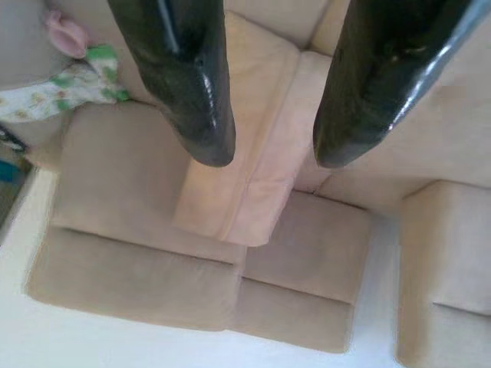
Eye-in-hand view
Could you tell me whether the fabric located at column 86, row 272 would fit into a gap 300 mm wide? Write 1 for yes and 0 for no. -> 1
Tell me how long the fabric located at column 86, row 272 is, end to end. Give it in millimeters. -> about 566 mm
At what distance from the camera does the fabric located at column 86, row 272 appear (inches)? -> about 33.5 in
